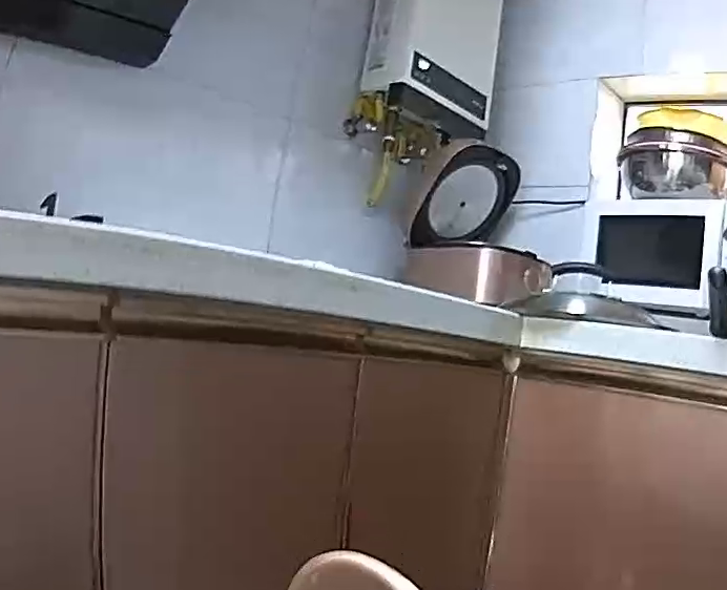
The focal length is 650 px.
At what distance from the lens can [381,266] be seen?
1.53 meters

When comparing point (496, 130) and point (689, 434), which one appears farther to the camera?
point (496, 130)

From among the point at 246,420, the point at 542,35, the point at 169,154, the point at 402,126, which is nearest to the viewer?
the point at 246,420

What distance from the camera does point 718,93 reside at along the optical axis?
1369mm

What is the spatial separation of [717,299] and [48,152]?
1.01 meters

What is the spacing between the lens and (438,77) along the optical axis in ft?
4.69

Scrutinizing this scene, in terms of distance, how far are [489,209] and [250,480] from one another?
1.12m

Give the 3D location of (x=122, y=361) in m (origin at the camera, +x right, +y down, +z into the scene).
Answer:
(-0.192, 0.045, 0.489)

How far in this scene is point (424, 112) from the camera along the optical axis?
1.45 meters

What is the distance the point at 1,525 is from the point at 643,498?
2.373ft

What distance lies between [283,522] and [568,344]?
45.9 cm

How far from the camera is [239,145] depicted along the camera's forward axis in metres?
1.24

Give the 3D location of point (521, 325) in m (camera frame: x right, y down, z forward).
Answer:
(0.223, 0.041, 0.902)

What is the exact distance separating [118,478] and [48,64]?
78.9 centimetres

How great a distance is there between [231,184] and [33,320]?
0.83 metres

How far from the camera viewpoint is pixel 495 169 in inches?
58.30

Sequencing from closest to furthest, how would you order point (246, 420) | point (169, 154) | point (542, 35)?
point (246, 420) < point (169, 154) < point (542, 35)

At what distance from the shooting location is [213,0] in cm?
117.5

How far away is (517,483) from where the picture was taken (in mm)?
872

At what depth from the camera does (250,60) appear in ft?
4.10

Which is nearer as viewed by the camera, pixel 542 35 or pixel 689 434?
pixel 689 434

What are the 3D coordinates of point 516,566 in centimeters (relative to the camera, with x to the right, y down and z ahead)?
(21.8, 38.4, 84.8)
